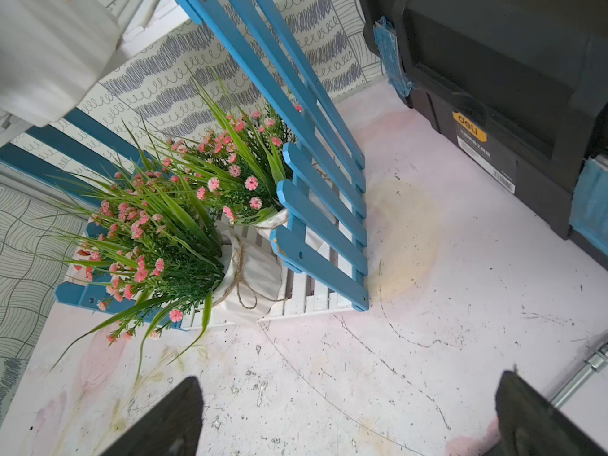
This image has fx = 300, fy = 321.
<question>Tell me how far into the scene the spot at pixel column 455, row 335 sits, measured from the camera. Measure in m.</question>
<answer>Close to 0.274 m.</answer>
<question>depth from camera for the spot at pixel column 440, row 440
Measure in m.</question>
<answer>I'd say 0.249 m.</answer>
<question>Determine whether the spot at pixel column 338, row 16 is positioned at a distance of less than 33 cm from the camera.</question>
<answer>No.</answer>
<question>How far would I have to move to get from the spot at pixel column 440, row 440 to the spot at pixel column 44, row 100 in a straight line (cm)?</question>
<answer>About 37.5 cm apart.</answer>
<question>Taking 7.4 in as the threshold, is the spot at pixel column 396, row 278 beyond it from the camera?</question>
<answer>Yes.</answer>
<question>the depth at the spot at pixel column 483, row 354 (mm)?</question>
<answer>Depth: 255 mm.</answer>
